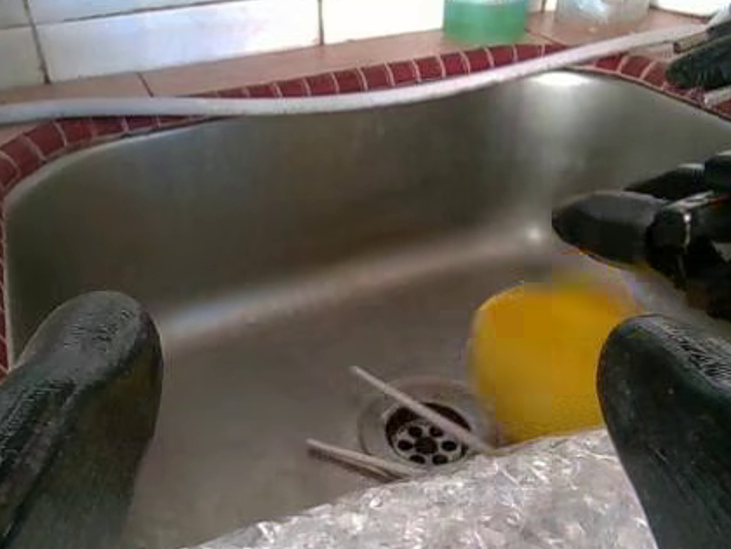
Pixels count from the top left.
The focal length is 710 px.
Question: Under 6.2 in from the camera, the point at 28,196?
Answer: No.

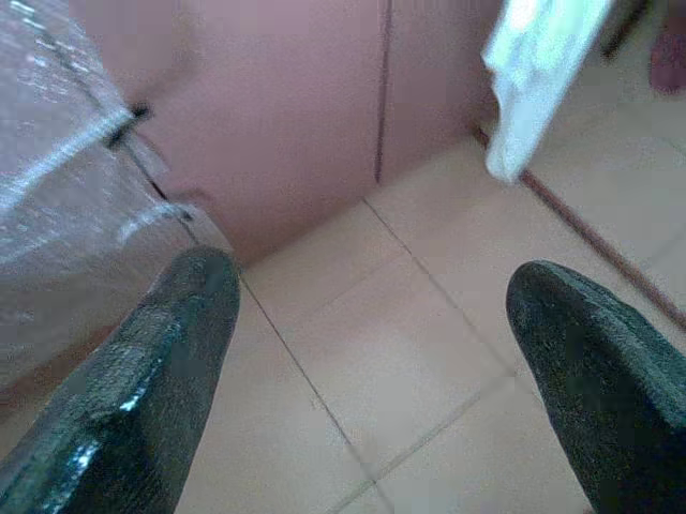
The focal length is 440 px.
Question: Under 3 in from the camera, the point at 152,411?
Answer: Yes.

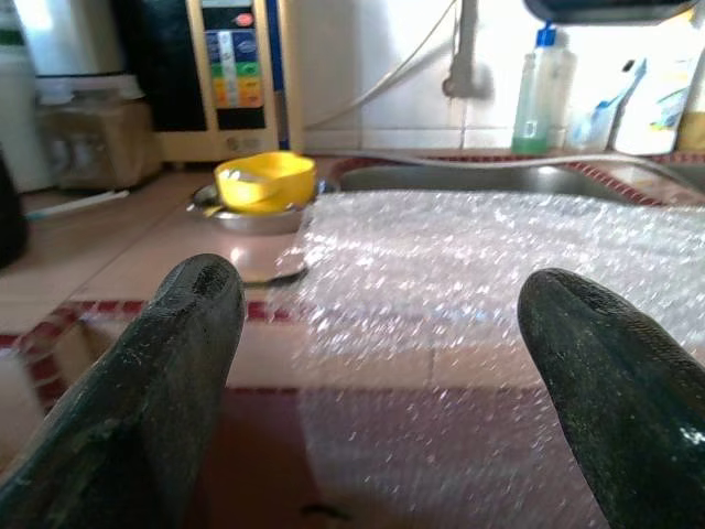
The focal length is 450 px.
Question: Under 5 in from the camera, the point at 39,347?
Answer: No.

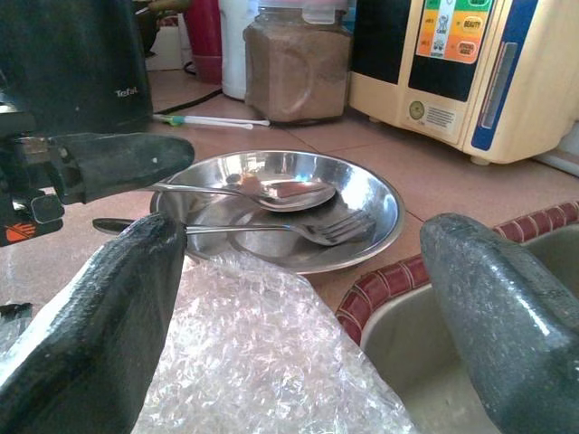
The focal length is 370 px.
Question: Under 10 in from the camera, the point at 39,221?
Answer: Yes.

